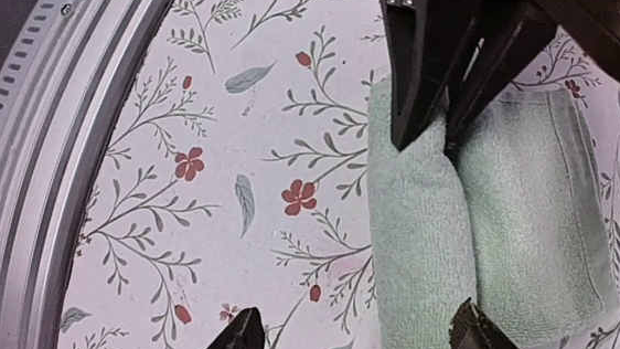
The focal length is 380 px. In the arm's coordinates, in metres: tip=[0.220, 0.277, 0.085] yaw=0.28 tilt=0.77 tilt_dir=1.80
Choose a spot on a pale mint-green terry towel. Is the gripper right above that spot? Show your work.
Pale mint-green terry towel: pixel (526, 250)
Where the gripper would land: (351, 296)
Offset right in the image ~ 0.075 m
Offset up in the image ~ 0.017 m
Image right, in the arm's axes = (cos(yaw), sin(yaw)) = (cos(0.28), sin(0.28)) = (0.961, 0.276)
Image up, in the arm's axes = (-sin(yaw), cos(yaw)) = (-0.276, 0.961)
Move = offset right * image right + offset up * image up = 0.075 * (0.961, 0.276) + 0.017 * (-0.276, 0.961) = (0.067, 0.037) m
Goal = tip + move = (0.220, 0.277) + (0.067, 0.037) = (0.287, 0.314) m
Distance to move = sqrt(0.067**2 + 0.037**2) = 0.077 m
Lined up (within 0.02 m)? 0.077 >= 0.02, so no
